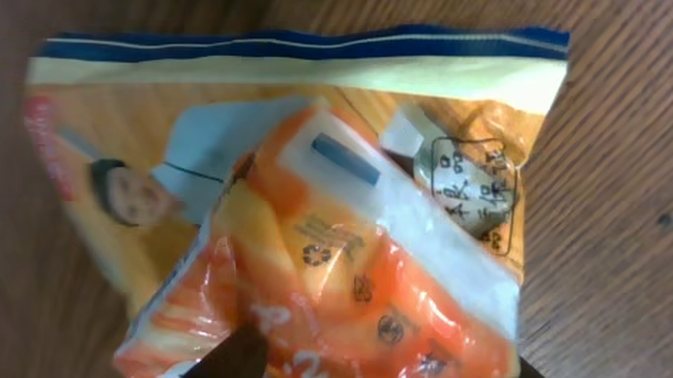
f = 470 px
<question>what depth is pixel (103, 304) at</question>
<answer>0.201 m</answer>
<question>Which would the camera see as farther away: pixel (272, 234) or pixel (256, 60)?</question>
<answer>Pixel (256, 60)</answer>
<question>For this image, determine the depth of pixel (206, 93).</question>
<answer>0.099 m</answer>
